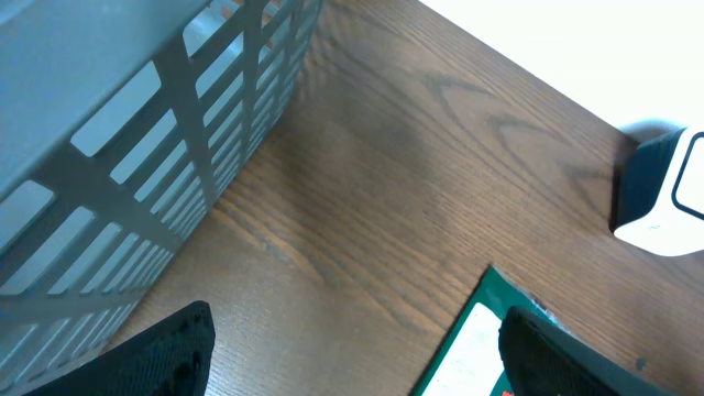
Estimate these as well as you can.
Quick one: depth of the surface at (670, 193)?
36.4 centimetres
Which has the lower depth value, the surface at (488, 266) or the surface at (100, 343)?
the surface at (100, 343)
Find the distance between the surface at (568, 136) and the camera.
44.2 centimetres
how about the surface at (143, 268), is it farther than 40 centimetres from the camera
no
So how far away from us is the surface at (250, 132) in this picture?
24.0 centimetres
Compute the depth of the surface at (592, 47) in camera coordinates.
39.4 centimetres
From the surface at (592, 47), how far is the surface at (100, 343)?
52.9 centimetres
dist the surface at (488, 266) to the surface at (250, 132)?
26.7 centimetres
